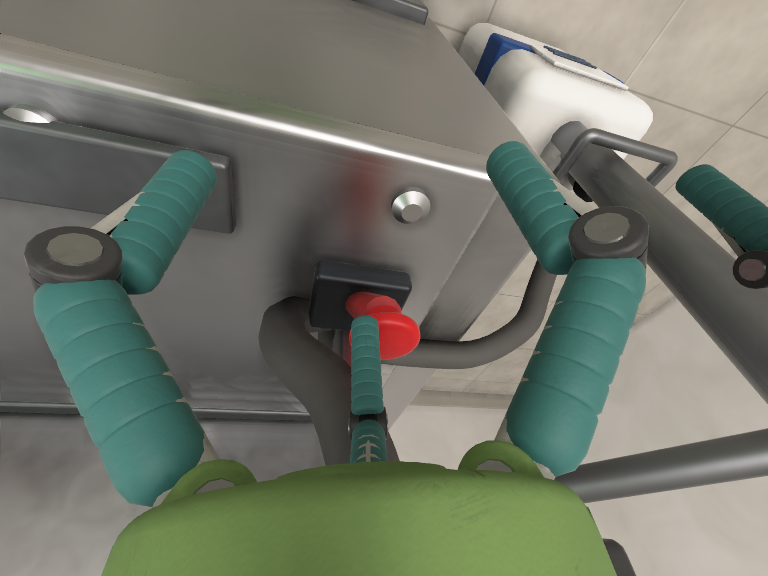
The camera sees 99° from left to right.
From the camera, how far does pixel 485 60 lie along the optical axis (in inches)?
28.86

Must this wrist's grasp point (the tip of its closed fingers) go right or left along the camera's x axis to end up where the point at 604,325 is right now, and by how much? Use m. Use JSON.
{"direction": "right", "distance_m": 0.050}

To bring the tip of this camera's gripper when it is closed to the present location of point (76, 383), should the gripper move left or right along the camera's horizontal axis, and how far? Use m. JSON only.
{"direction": "left", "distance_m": 0.041}

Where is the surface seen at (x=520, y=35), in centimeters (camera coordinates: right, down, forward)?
(36.2, -67.0, 86.7)

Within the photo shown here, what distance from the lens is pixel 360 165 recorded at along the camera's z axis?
0.758 ft

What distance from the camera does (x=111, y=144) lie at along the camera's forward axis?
0.197 m

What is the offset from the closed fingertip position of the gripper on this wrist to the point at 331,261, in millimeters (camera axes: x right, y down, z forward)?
(-37, -2, 165)

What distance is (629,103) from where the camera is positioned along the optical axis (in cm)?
63.3

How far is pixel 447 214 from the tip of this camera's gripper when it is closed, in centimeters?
15.8

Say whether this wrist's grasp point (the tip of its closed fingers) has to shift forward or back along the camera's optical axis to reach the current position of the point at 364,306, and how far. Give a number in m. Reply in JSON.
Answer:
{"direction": "forward", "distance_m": 0.090}

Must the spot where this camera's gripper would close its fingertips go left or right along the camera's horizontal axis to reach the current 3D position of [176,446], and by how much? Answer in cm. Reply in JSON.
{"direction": "left", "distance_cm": 2.4}

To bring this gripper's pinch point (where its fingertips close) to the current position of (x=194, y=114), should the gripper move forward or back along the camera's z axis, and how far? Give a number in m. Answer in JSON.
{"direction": "forward", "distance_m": 0.072}

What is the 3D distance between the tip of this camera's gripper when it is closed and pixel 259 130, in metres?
0.133

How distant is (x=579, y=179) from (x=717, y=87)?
99.0 centimetres

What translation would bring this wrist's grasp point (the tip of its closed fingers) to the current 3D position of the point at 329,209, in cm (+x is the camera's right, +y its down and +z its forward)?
(-3.3, -4.0, 12.9)

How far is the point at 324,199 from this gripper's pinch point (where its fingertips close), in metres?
0.135

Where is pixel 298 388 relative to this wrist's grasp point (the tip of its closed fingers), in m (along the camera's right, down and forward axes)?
(-0.044, 0.085, 0.079)

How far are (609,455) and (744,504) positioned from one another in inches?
26.88

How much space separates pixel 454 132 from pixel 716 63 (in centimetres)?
128.0

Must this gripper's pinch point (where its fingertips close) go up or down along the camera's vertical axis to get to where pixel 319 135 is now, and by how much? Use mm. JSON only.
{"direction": "up", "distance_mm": 79}
